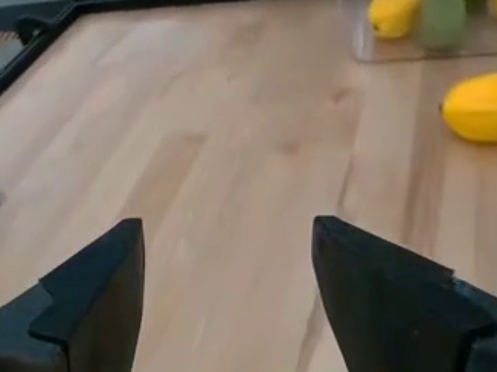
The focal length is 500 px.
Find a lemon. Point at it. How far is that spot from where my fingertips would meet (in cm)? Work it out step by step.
Where the fingertips would meet: pixel (225, 243), depth ≈ 11.0 cm
Lemon: pixel (496, 105), depth ≈ 36.7 cm
Forward = object depth − fingertip depth = 36.7 − 11.0 = 25.7 cm
Right of the fingertips ≈ 22.7 cm
Down from the fingertips ≈ -5.8 cm
Distance = √(forward² + right² + down²) = √(25.7² + 22.7² + (-5.8)²) = 34.8 cm
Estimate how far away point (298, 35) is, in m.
0.605
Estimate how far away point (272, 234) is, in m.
0.387
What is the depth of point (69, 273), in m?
0.077
